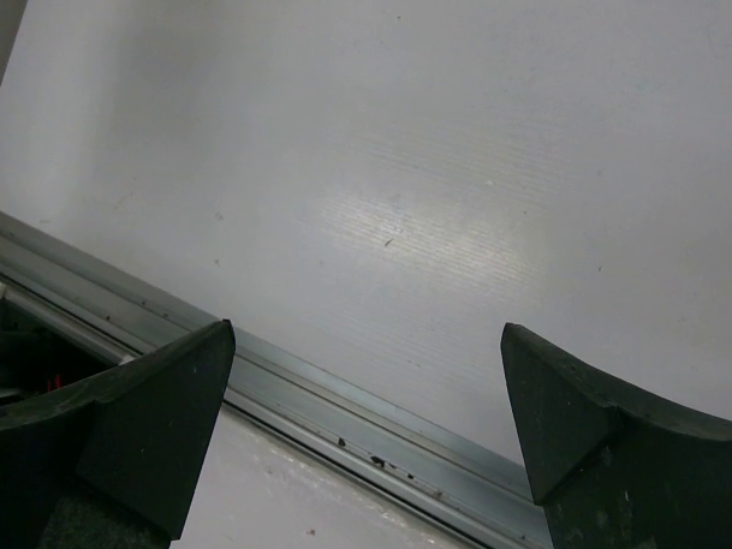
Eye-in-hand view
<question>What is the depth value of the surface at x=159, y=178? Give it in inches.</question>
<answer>Maybe 18.0 in.</answer>
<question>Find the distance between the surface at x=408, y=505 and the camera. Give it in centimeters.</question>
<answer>I'd say 33.8 cm.</answer>
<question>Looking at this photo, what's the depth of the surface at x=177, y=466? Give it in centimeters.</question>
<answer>That's 11.3 cm.</answer>
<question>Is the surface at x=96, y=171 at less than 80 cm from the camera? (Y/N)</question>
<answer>Y</answer>
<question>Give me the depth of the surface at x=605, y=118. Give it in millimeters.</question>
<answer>I'd estimate 299 mm.</answer>
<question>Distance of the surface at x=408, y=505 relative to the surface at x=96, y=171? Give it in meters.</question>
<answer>Looks like 0.444 m.</answer>
